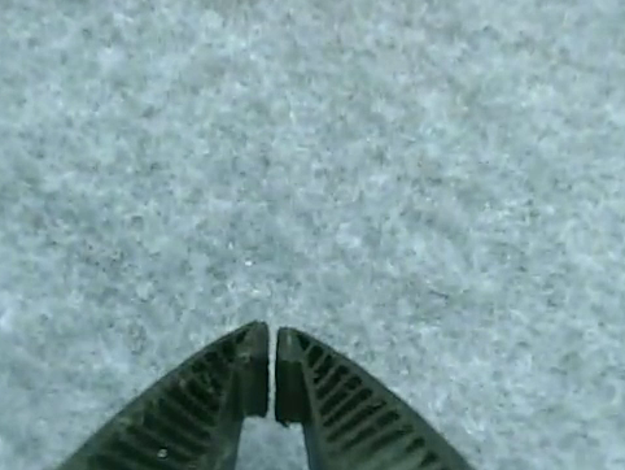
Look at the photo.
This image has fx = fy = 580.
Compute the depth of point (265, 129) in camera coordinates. About 145 mm
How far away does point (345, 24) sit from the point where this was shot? About 150 mm
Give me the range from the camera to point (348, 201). About 142 mm
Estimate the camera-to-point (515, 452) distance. About 135 mm
